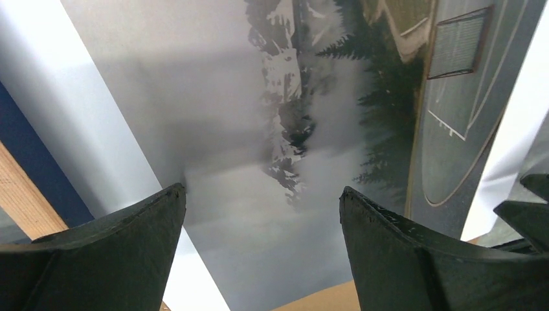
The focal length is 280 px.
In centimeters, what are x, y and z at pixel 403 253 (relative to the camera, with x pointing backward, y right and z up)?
(-7.6, 3.6, -2.6)

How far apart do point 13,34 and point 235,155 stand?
0.099 m

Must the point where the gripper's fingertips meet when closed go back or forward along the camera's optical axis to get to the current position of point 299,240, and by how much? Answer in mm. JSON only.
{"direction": "forward", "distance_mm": 57}

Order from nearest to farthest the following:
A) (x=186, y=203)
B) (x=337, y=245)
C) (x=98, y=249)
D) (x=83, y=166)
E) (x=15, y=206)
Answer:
(x=98, y=249)
(x=15, y=206)
(x=83, y=166)
(x=186, y=203)
(x=337, y=245)

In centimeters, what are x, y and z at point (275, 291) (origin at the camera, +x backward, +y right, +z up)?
(-23.6, 0.1, -11.4)

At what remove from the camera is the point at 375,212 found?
103 millimetres

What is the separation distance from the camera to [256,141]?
150 mm

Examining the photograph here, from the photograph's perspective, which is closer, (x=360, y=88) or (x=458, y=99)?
(x=360, y=88)

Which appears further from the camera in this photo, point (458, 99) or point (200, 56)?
point (458, 99)

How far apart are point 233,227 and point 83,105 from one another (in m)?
0.107

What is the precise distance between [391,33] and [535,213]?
6.47 inches

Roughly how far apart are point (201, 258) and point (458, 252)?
161 millimetres

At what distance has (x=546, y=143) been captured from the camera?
229 mm

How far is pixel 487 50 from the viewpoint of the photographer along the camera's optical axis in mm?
157

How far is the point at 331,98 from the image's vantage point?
0.484 ft

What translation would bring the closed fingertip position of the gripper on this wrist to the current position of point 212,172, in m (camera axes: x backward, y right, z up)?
(-0.004, -0.027, 0.009)

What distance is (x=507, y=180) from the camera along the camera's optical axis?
0.237 metres

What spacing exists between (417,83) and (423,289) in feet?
0.412

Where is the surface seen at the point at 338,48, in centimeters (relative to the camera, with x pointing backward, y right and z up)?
(-13.3, 3.1, 5.2)

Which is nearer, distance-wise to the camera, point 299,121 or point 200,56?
point 200,56

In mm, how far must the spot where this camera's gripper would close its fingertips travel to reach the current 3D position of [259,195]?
23

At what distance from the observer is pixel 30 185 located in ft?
0.335

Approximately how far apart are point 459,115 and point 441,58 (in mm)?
48

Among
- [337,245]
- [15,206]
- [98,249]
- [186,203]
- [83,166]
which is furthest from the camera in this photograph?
[337,245]

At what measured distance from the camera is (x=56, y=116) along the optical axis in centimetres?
11.6

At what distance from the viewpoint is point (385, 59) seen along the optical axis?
143 mm

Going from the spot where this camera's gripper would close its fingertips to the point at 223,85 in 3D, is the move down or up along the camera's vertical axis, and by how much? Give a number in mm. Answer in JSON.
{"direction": "up", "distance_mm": 50}
